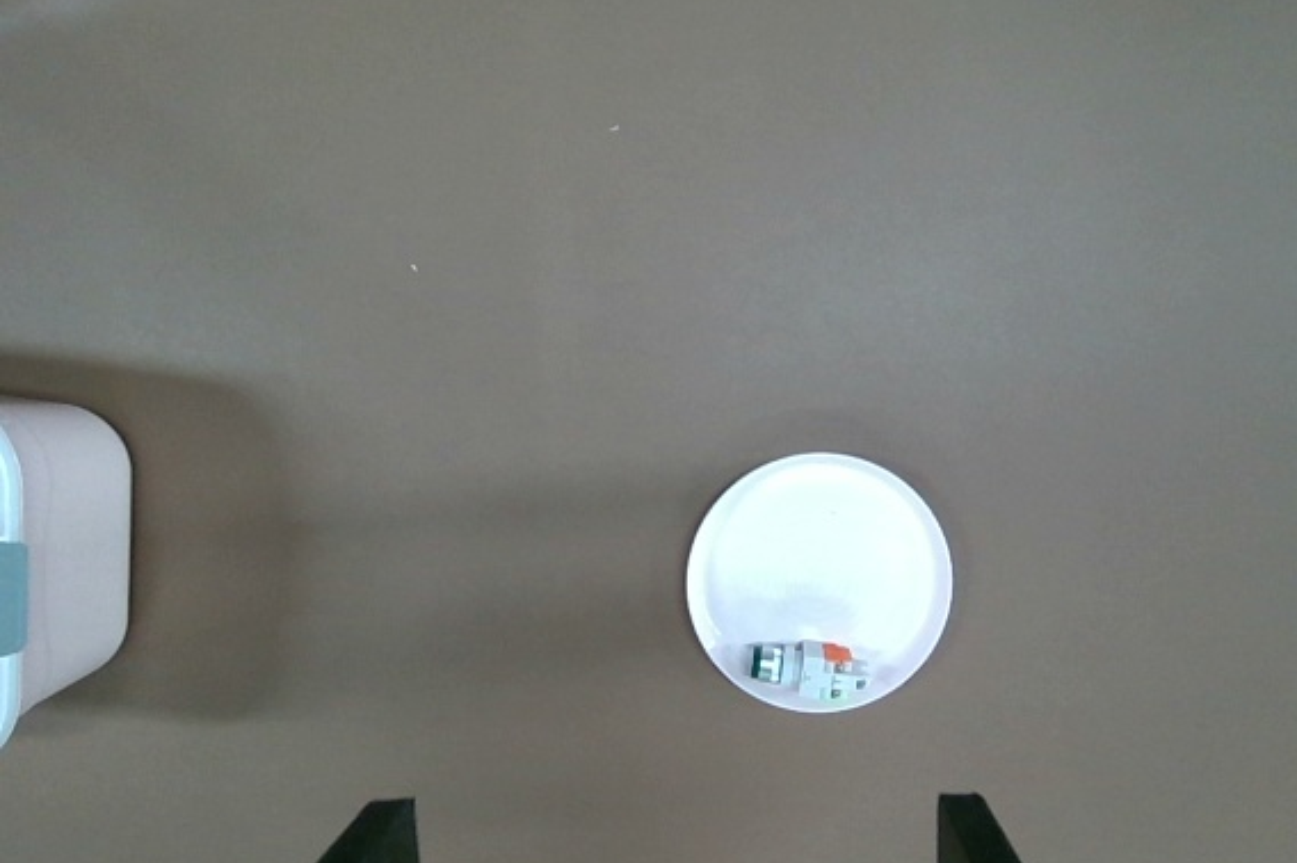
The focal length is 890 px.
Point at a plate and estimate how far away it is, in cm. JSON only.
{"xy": [818, 546], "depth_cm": 62.8}
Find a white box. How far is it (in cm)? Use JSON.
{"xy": [62, 460], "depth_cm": 54.4}
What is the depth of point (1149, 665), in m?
0.637
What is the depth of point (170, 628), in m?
0.645
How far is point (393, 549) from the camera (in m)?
0.636
